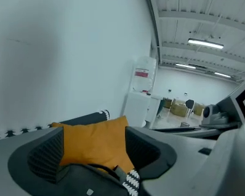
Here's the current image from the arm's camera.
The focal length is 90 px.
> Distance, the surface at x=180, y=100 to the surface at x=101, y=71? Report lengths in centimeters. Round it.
Approximately 533 centimeters.
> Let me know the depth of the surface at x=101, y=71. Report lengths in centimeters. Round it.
Approximately 66 centimeters.
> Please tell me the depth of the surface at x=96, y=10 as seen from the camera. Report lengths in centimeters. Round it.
Approximately 42 centimeters.
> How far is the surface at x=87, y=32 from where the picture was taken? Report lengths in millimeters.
Approximately 428 millimeters.
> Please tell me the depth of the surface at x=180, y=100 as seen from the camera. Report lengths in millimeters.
Approximately 4863 millimeters.
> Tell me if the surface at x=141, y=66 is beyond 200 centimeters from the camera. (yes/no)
No.
